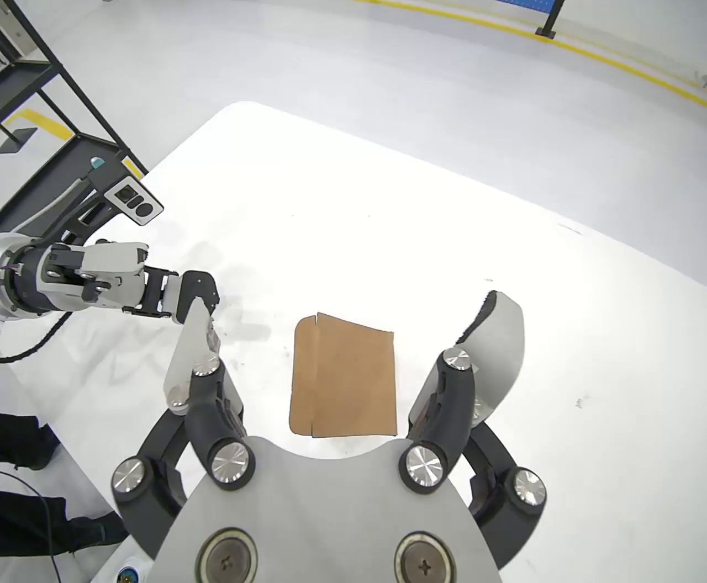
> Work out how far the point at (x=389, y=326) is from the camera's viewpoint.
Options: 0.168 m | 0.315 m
0.315 m
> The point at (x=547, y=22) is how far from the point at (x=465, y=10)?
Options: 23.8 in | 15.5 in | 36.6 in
23.8 in
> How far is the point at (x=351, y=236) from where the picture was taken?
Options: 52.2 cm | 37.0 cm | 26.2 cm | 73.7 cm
37.0 cm
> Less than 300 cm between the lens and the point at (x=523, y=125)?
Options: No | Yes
Yes
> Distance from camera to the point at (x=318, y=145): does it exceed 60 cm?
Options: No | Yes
No
